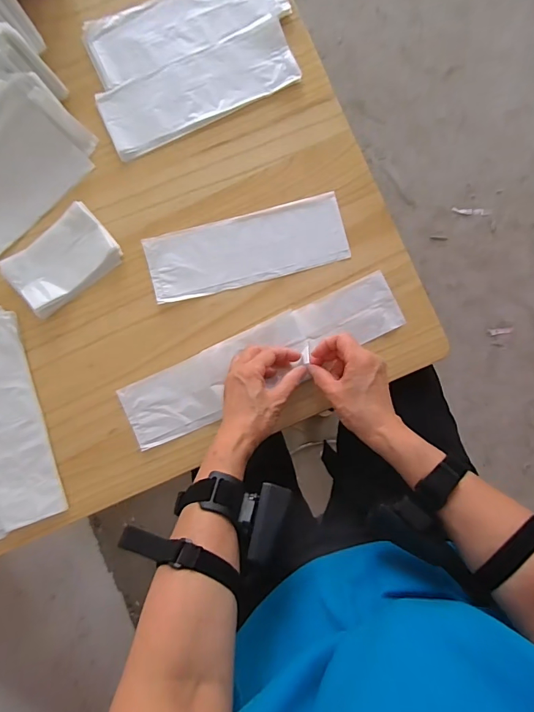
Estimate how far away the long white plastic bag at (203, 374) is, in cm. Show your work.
Endpoints: (129, 424), (394, 298)
True size ≈ 35.7 cm
Apparent size = sqrt((394 - 129)^2 + (424 - 298)^2) = 293 px
Focal length ≈ 420 px
Depth = focal length * true size / apparent size = 420 * 35.7 / 293 = 51.2 cm
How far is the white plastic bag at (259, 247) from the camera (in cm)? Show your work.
Endpoints: (150, 275), (343, 225)
True size ≈ 25.1 cm
Apparent size = sqrt((343 - 150)^2 + (275 - 225)^2) = 199 px
Depth = focal length * true size / apparent size = 420 * 25.1 / 199 = 53.0 cm
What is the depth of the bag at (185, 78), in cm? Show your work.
Endpoints: (95, 96), (284, 33)
True size ≈ 25.2 cm
Apparent size = sqrt((284 - 95)^2 + (96 - 33)^2) = 199 px
Depth = focal length * true size / apparent size = 420 * 25.2 / 199 = 53.2 cm
